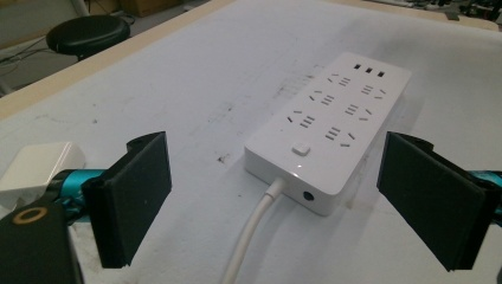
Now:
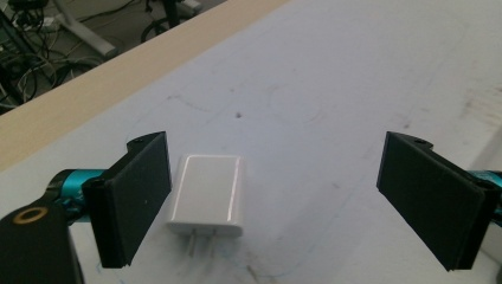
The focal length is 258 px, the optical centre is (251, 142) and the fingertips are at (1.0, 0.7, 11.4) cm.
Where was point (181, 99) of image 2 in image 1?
[48, 117]
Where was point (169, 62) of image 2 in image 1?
[49, 93]
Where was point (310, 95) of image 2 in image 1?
[159, 99]
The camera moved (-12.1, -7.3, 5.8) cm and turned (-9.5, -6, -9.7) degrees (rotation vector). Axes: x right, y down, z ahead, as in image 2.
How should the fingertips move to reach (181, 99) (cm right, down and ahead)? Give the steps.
In image 1: (48, 117)
Lens distortion: small
With the camera's turn undone = (48, 117) rotated by (9.5, 6, 9.7) degrees = (92, 45)
Parallax in x = 92 - 181 = -89 px
Pixels from centre = 92 - 251 = -159 px
Depth = (focal length * move right - pixels from centre * move ahead) / parallax = (258 * (-12.1) - (-159) * 5.8) / (-89) = (-3121.8 - (-922.2)) / (-89) = -2199.6 / (-89) = 24.7 cm
Right of the camera = (x - centre x) * depth / focal length = (181 - 251) * 24.7 / 258 = -6.7 cm
Down from the camera = (y - centre y) * depth / focal length = (99 - 142) * 24.7 / 258 = -4.1 cm
Offset = (right, down, depth) - fingertips = (-6.7, -4.1, 24.7) - (1.0, 0.7, 11.4) = (-7.7, -4.8, 13.3) cm
Would the fingertips close on that exact spot? no
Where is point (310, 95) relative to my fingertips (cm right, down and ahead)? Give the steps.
In image 1: (159, 99)
Lens distortion: small
With the camera's turn undone = (159, 99) rotated by (9.5, 6, 9.7) degrees = (197, 42)
Parallax in x = 197 - 310 = -113 px
Pixels from centre = 197 - 251 = -54 px
Depth = (focal length * move right - pixels from centre * move ahead) / parallax = (258 * (-12.1) - (-54) * 5.8) / (-113) = (-3121.8 - (-313.2)) / (-113) = -2808.6 / (-113) = 24.9 cm
Right of the camera = (x - centre x) * depth / focal length = (310 - 251) * 24.9 / 258 = 5.7 cm
Down from the camera = (y - centre y) * depth / focal length = (95 - 142) * 24.9 / 258 = -4.5 cm
Offset = (right, down, depth) - fingertips = (5.7, -4.5, 24.9) - (1.0, 0.7, 11.4) = (4.7, -5.2, 13.5) cm
Would the fingertips close on that exact spot? no
